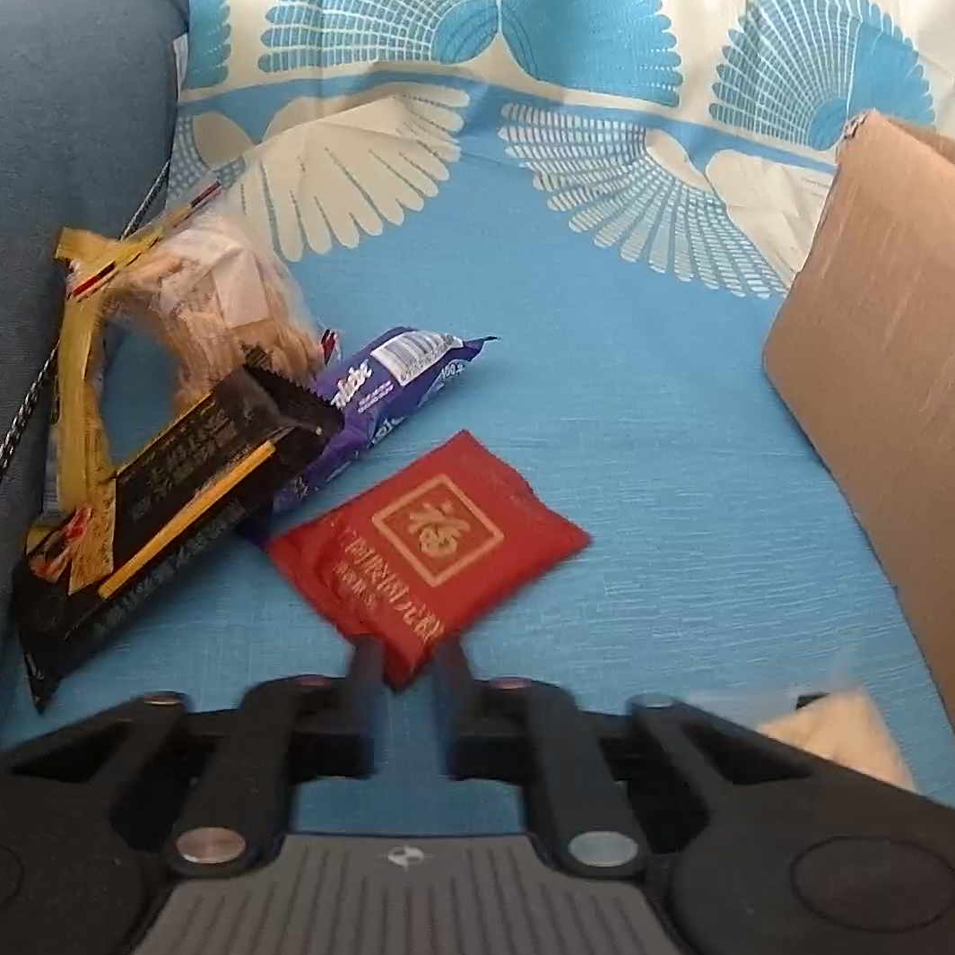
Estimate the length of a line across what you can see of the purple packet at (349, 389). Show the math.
True size ~ 3.2 cm
Edge pixels: (328, 363), (388, 436)
Apparent size = sqrt((388 - 328)**2 + (436 - 363)**2) = 94 px
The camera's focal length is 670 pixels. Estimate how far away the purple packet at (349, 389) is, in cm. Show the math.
Depth = focal length * true size / apparent size = 670 * 3.2 / 94 = 22.8 cm
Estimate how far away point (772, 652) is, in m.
0.177
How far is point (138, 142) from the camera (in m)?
0.282
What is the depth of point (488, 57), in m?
0.324
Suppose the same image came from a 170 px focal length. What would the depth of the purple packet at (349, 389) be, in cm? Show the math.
Depth = focal length * true size / apparent size = 170 * 3.2 / 94 = 5.8 cm
